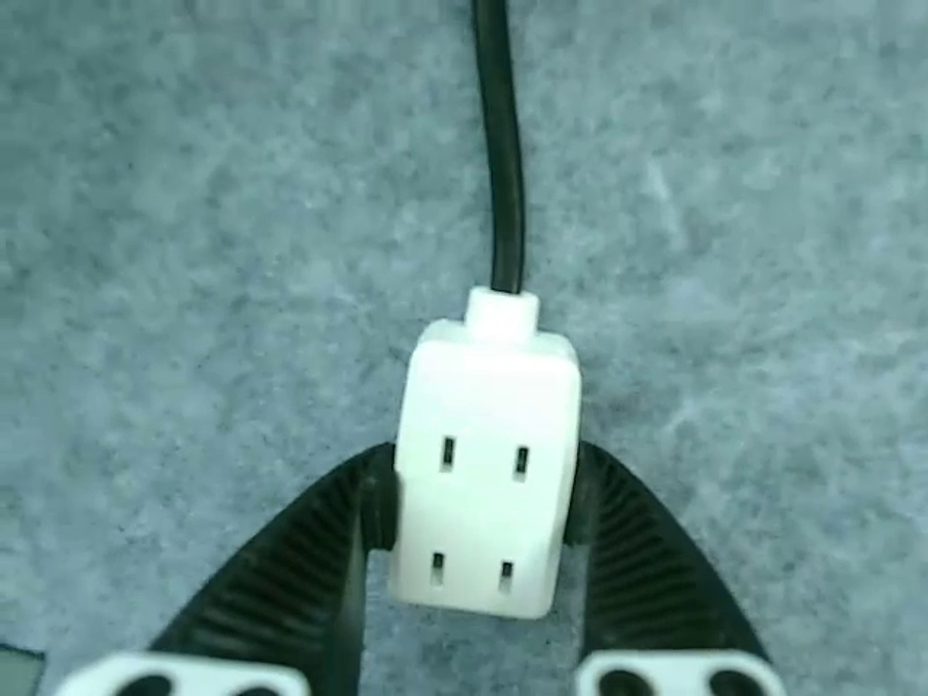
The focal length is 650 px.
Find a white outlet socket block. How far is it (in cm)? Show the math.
Location: (489, 413)
Endpoints: (463, 609), (509, 295)
Apparent span = sqrt((509 - 463)**2 + (609 - 295)**2) = 317 px
True span ~ 5.6 cm
Depth = focal length * true span / apparent span = 650 * 5.6 / 317 = 11.5 cm
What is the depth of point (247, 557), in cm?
9.1
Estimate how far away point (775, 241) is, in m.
0.110
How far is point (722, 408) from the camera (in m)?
0.120
